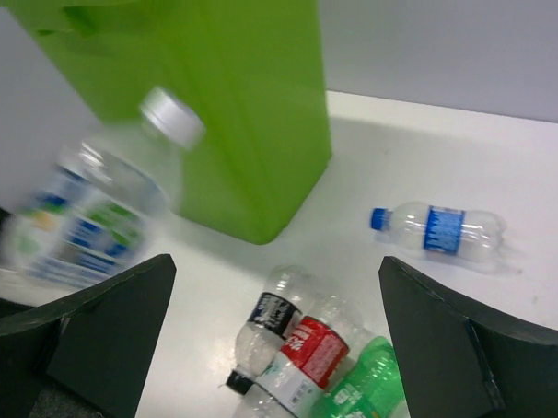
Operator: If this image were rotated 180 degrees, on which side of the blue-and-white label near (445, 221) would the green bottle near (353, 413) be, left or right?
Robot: right
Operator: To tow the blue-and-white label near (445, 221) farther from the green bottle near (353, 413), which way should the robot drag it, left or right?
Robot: right
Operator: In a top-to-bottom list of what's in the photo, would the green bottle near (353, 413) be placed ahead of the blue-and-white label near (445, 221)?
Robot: no
